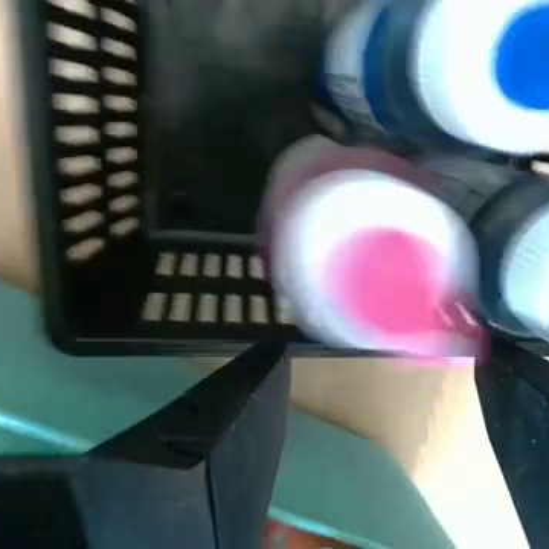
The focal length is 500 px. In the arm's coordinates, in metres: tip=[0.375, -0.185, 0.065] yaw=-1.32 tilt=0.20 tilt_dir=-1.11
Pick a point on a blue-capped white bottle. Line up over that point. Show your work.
Blue-capped white bottle: at (488, 73)
Spot straight below the gripper: (331, 259)
Offset right in the picture ≈ 0.006 m
Offset up in the picture ≈ 0.056 m
Picture right, in the arm's axes = (cos(yaw), sin(yaw)) = (cos(-1.32), sin(-1.32)) = (0.248, -0.969)
Picture up, in the arm's axes = (-sin(yaw), cos(yaw)) = (0.969, 0.248)
Move = offset right × picture right + offset up × picture up = 0.006 × (0.248, -0.969) + 0.056 × (0.969, 0.248) = (0.056, 0.008) m
Goal = tip + move = (0.375, -0.185) + (0.056, 0.008) = (0.431, -0.177) m
Distance to move = √(0.056² + 0.008²) = 0.057 m
Already lined up (within 0.02 m)? 0.057 ≥ 0.02, so no
